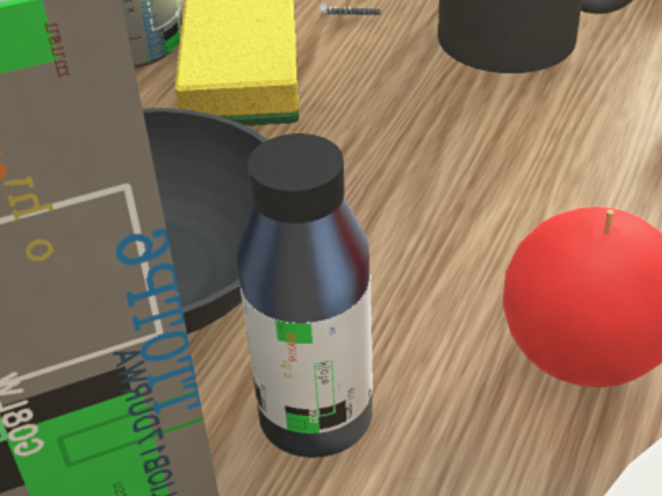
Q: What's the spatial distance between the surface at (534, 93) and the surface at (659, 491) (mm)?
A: 277
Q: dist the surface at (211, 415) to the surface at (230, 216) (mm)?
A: 110
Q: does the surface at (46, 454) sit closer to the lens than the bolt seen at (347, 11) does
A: yep
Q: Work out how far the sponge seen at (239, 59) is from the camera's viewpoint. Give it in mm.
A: 554
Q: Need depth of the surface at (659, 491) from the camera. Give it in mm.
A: 349
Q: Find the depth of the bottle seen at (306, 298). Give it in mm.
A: 332
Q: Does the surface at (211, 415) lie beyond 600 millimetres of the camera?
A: nope
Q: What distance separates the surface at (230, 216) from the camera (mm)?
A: 481
